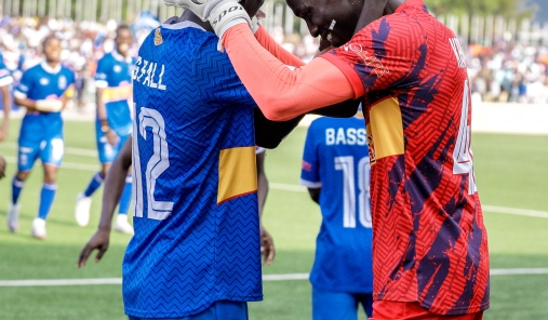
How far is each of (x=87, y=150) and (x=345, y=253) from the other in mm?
22899

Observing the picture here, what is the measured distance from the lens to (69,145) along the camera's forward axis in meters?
30.6

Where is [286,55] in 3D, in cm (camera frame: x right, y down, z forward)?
(4, -30, 377)

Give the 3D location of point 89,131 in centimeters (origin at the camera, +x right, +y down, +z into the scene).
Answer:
(-524, -81, 3708)

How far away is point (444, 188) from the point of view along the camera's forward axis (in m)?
3.47

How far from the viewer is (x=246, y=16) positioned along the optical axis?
3.56 meters

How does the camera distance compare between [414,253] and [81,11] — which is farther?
[81,11]

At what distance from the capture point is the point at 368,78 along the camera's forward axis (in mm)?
3300

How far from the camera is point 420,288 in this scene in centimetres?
342

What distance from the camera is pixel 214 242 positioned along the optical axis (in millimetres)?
3619

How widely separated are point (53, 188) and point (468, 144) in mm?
12492

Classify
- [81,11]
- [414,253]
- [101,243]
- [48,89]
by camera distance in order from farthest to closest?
[81,11], [48,89], [101,243], [414,253]

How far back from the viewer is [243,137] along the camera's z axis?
3.66 meters

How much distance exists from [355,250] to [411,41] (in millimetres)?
3139

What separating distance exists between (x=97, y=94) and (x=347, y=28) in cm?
1214

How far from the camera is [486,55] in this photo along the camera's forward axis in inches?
2767

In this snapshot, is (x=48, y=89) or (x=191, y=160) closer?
(x=191, y=160)

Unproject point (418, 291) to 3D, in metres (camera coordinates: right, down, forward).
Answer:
(0.39, 0.35, 3.42)

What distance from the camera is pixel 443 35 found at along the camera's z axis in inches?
137

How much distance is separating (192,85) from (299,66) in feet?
1.03

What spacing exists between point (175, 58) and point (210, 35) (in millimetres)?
117

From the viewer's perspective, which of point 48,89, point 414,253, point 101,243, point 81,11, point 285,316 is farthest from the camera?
point 81,11

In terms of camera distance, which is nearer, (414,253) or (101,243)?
(414,253)
